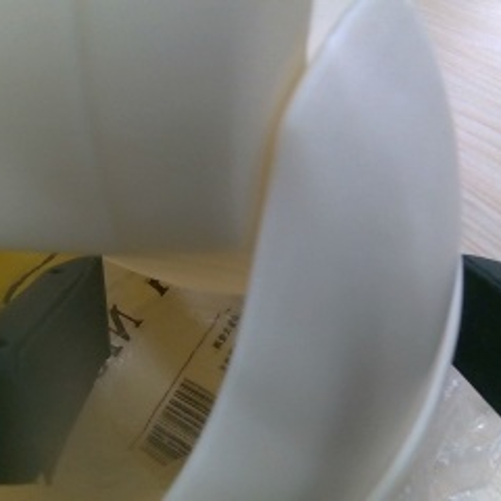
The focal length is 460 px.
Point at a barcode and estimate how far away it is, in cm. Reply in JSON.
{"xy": [176, 431], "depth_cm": 19.2}
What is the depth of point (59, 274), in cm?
9.0
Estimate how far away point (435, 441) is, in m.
0.18
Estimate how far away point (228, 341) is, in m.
0.21
